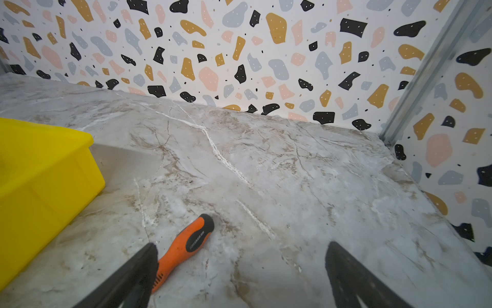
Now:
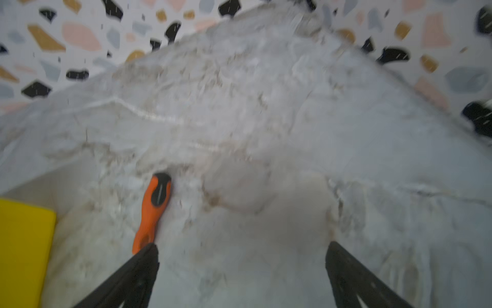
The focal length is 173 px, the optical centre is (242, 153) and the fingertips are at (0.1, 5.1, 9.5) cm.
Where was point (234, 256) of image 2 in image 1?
out of view
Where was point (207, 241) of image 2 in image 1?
out of view
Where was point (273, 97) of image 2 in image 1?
[344, 217]
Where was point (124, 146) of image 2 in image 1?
[188, 169]
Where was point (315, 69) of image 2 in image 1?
[399, 219]
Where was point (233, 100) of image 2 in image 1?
[302, 194]
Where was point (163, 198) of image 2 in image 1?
[196, 246]
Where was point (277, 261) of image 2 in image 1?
out of view
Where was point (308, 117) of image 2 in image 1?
[383, 269]
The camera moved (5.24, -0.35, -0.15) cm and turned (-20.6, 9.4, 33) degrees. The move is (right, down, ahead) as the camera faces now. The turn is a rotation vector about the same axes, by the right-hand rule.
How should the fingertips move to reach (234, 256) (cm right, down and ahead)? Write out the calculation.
Same point in image 1: out of view, so can't triangulate
Depth by eye ≈ 17.0 cm
Right of the camera ≈ -0.8 cm
Down from the camera ≈ 9.5 cm
From the fingertips = (right, down, depth) - fingertips = (-0.8, 9.5, 17.0) - (0.1, 5.1, 9.5) = (-0.9, 4.4, 7.5) cm
Would the fingertips close on that exact spot? no
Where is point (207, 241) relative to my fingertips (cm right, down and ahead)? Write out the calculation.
Same point in image 1: out of view, so can't triangulate
Depth by eye ≈ 18.1 cm
Right of the camera ≈ -3.7 cm
Down from the camera ≈ 8.7 cm
From the fingertips = (right, down, depth) - fingertips = (-3.7, 8.7, 18.1) - (0.1, 5.1, 9.5) = (-3.8, 3.6, 8.6) cm
Would the fingertips close on that exact spot? no
